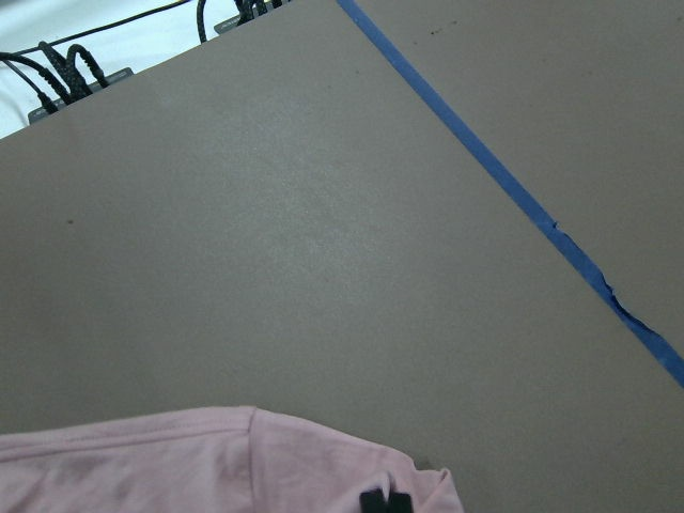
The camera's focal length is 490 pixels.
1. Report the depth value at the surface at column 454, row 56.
Maybe 31.6 centimetres.
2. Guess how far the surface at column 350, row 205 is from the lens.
Approximately 27.3 centimetres.
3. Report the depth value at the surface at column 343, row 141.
About 29.1 centimetres.
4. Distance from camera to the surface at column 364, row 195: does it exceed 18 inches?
No
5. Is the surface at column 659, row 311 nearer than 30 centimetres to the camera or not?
Yes
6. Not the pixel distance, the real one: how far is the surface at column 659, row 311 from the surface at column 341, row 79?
roughly 22.0 centimetres
